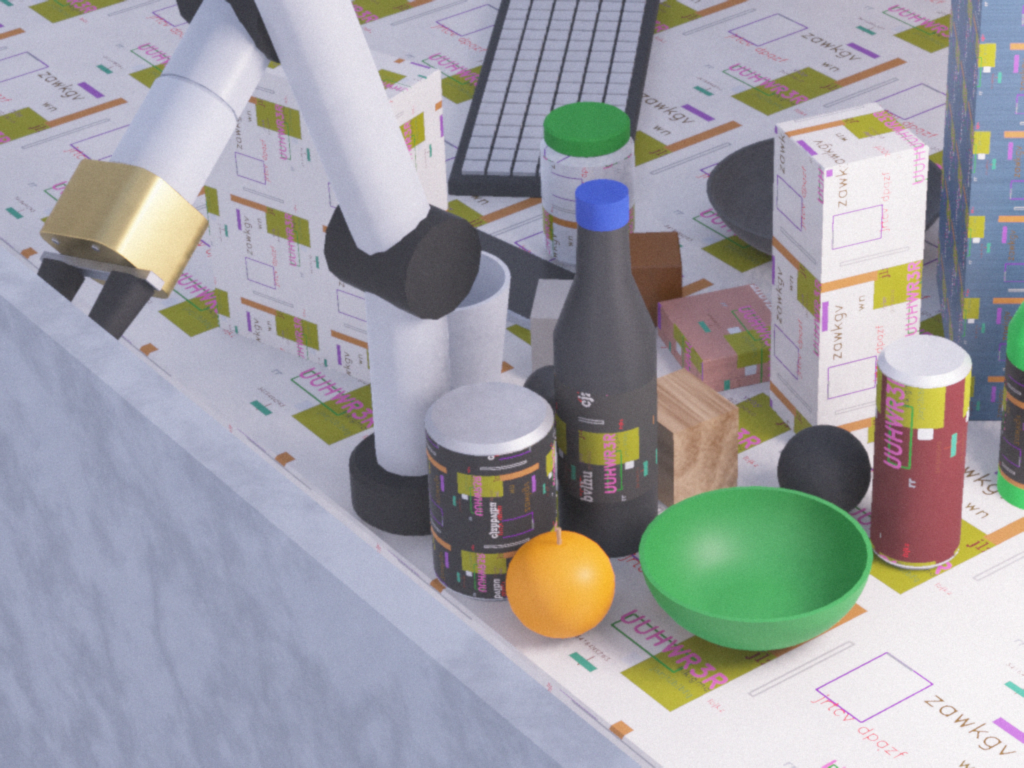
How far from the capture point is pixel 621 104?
2118 millimetres

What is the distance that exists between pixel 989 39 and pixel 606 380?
11.92 inches

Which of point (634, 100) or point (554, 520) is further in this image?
point (634, 100)

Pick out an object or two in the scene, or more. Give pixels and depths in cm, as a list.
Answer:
- ball (826, 465): 163.8 cm
- bowl (755, 565): 162.4 cm

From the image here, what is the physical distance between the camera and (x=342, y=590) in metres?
0.985

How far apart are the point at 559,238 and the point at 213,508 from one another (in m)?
0.899

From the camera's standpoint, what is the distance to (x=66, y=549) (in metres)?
1.205

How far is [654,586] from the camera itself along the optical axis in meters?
1.547

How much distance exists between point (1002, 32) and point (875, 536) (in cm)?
30.4

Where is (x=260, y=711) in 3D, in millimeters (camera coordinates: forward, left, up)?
(1087, 99, -129)

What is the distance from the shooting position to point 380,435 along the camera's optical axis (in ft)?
5.454

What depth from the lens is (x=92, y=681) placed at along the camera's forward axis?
1237 mm

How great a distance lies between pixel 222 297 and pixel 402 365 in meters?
0.285

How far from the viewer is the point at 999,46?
5.311ft

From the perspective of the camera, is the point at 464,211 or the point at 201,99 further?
the point at 464,211

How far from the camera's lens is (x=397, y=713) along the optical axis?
98.3 centimetres

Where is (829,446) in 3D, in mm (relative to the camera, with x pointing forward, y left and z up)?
(1642, -188, -37)

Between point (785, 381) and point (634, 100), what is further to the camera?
point (634, 100)
